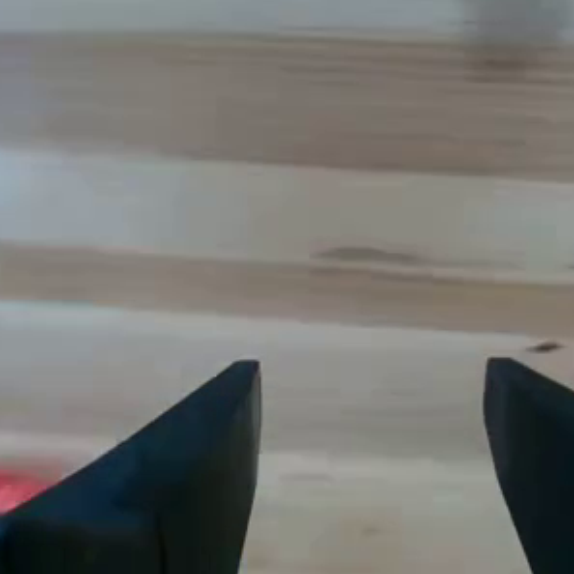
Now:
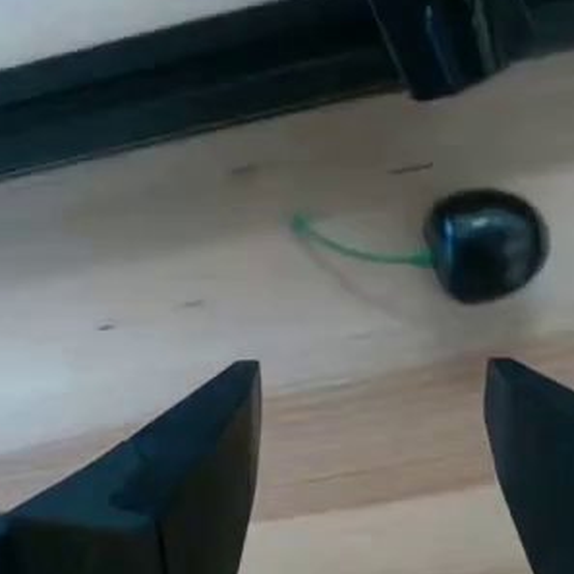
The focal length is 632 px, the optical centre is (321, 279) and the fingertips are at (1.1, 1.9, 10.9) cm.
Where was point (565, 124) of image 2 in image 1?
out of view
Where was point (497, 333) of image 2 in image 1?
[535, 28]
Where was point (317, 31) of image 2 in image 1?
out of view
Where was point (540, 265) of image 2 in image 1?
out of view
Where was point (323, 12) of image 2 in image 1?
out of view
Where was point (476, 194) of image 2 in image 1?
out of view
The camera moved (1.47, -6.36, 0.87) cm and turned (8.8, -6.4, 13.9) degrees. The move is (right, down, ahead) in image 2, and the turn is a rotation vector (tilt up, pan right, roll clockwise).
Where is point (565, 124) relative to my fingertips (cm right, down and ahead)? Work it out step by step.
Match in image 1: out of view, so can't triangulate
Depth ≈ 13.9 cm
Right of the camera = (x − centre x) × depth / focal length = (565 − 321) × 13.9 / 632 = 5.4 cm
Down from the camera = (y − centre y) × depth / focal length = (124 − 279) × 13.9 / 632 = -3.4 cm
From the fingertips = (right, down, depth) − fingertips = (5.4, -3.4, 13.9) − (1.1, 1.9, 10.9) = (4.3, -5.3, 3.0) cm
Between the fingers? no
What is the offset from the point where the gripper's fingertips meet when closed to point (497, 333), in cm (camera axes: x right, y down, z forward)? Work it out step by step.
Match in image 1: (535, 28)
Lens distortion: small
Corrected for the turn = (535, 28) rotated by (-8.8, 6.4, -13.9) degrees = (547, 76)
Shift in y = 76 − 333 = -257 px
Pixels from centre = 76 − 279 = -203 px
Depth = (focal length × move down − pixels from centre × move ahead) / shift = (632 × (-6.36) − (-203) × 0.87) / (-257) = (-4019.52 − (-176.61)) / (-257) = -3842.91 / (-257) = 15.0 cm
Right of the camera = (x − centre x) × depth / focal length = (497 − 321) × 15.0 / 632 = 4.2 cm
Down from the camera = (y − centre y) × depth / focal length = (333 − 279) × 15.0 / 632 = 1.3 cm
From the fingertips = (right, down, depth) − fingertips = (4.2, 1.3, 15.0) − (1.1, 1.9, 10.9) = (3.1, -0.6, 4.1) cm
Between the fingers? no
